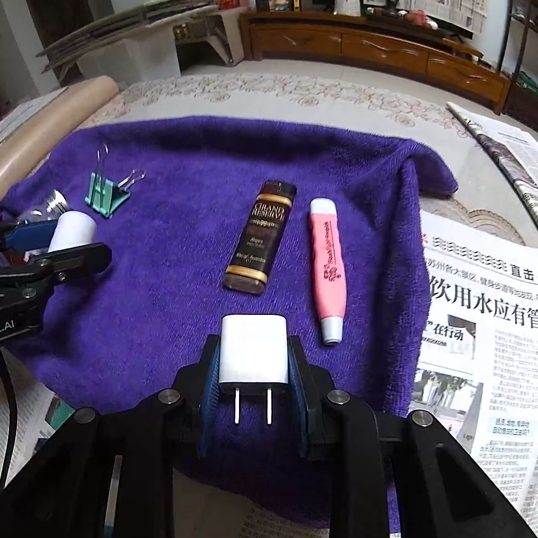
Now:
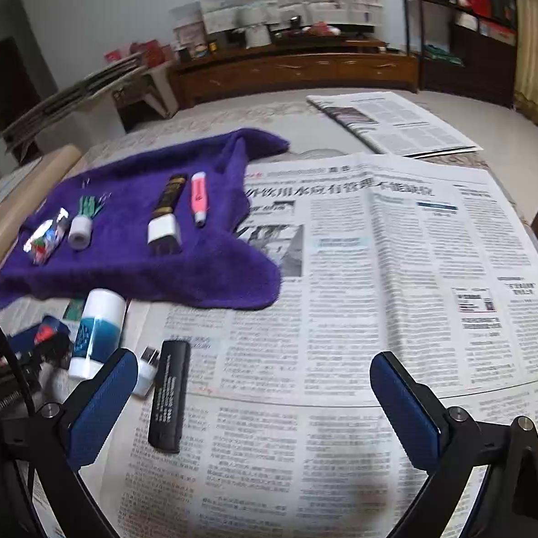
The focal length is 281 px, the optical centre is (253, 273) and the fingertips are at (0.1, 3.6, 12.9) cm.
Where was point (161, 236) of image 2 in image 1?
[258, 382]
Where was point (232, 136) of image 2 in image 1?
[400, 151]
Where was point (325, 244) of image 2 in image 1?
[498, 429]
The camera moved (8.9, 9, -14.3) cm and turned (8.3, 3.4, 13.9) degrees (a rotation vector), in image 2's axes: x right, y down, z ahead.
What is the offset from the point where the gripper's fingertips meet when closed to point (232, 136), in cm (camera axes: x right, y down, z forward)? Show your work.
In image 1: (400, 151)
Lens distortion: too large to triangulate
Depth by eye ~ 30.7 cm
Right of the camera ~ -2.4 cm
Down from the camera ~ -16.3 cm
From the fingertips = (right, down, depth) - fingertips = (-2.4, -16.3, 30.7) - (0.1, 3.6, 12.9) = (-2.5, -19.9, 17.8) cm
Would closing now pinch that exact spot? no
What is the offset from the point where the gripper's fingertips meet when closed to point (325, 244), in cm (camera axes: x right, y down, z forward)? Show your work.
In image 1: (498, 429)
Lens distortion: too large to triangulate
Depth by eye ~ 23.2 cm
Right of the camera ~ 6.1 cm
Down from the camera ~ -2.4 cm
From the fingertips = (right, down, depth) - fingertips = (6.1, -2.4, 23.2) - (0.1, 3.6, 12.9) = (6.0, -6.0, 10.3) cm
Would closing now pinch that exact spot? no
